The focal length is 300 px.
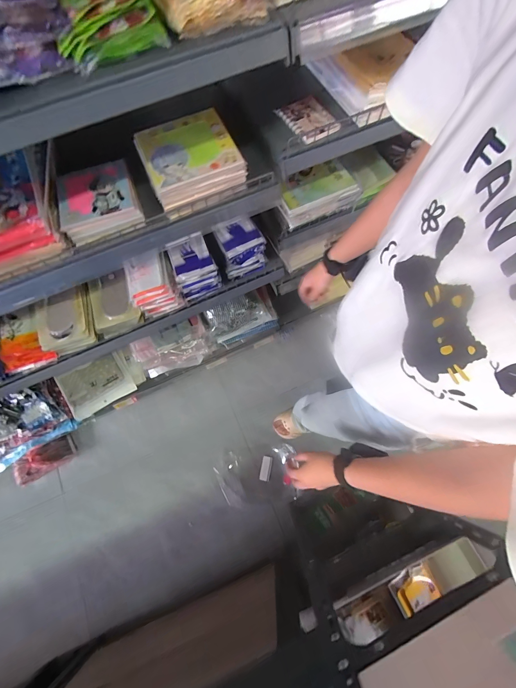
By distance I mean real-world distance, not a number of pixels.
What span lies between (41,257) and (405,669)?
0.79 metres

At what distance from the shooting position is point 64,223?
548mm

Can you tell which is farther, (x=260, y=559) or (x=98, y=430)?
(x=98, y=430)

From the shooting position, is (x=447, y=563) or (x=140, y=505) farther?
(x=140, y=505)

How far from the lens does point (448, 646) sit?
0.32 m

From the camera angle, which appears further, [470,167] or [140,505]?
[140,505]

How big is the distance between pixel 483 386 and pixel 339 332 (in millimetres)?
251

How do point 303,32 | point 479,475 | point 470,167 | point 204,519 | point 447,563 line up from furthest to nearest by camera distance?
point 204,519 → point 447,563 → point 303,32 → point 479,475 → point 470,167

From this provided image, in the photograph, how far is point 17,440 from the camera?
1000 millimetres

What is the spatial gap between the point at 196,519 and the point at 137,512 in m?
0.25

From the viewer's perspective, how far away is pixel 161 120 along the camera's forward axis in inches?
23.23

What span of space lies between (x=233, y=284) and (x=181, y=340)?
14.37 inches

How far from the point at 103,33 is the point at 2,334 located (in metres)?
0.68

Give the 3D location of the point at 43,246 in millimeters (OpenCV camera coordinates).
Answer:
(-388, -176, 538)

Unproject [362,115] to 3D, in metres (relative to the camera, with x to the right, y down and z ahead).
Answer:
(0.203, -0.443, 0.578)

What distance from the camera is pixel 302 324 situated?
1.44 m

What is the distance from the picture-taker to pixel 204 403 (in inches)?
53.34

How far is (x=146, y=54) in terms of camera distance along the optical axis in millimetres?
372

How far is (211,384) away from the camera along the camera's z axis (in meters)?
1.38

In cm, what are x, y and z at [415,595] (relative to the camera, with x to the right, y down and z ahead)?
(28.5, 45.5, 53.9)

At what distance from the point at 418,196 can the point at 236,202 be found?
1.466 ft

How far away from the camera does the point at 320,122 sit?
0.59 meters

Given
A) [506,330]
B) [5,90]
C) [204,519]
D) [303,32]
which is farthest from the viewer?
[204,519]
